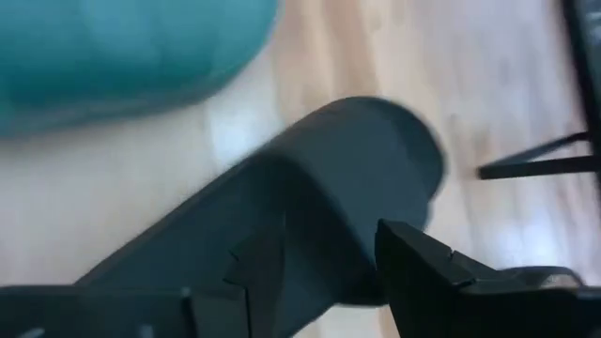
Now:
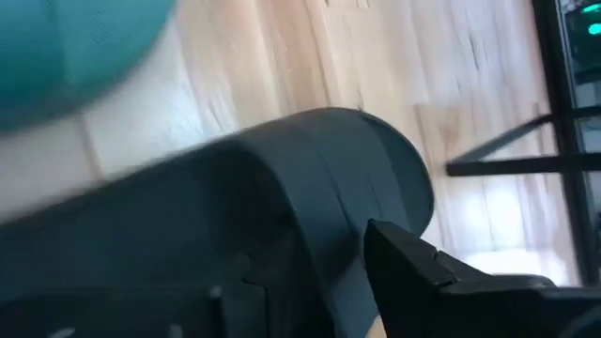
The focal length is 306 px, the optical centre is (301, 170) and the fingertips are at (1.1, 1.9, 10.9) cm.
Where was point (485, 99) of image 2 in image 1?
[516, 119]
